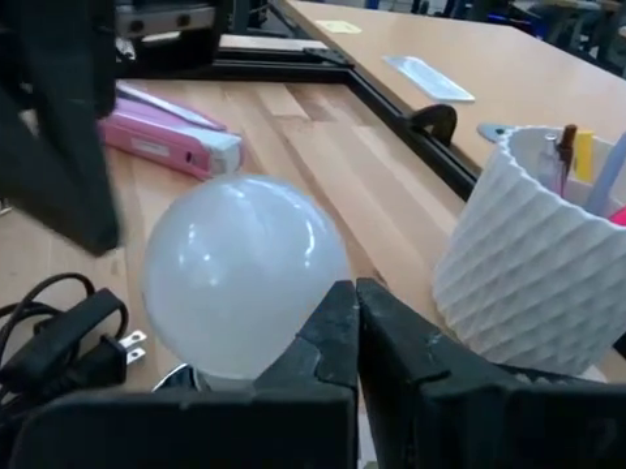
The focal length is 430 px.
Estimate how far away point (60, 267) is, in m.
0.267
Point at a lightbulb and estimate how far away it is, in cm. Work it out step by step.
Location: (245, 254)
Opposite edges: (167, 346), (300, 194)
Span in pixels = √((300 - 167)² + (346 - 194)²) = 202 px
Physical span ≈ 5.6 cm
Depth = focal length × physical span / span in pixels = 430 × 5.6 / 202 = 11.9 cm
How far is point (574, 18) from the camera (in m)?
2.560
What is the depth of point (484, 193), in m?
0.246
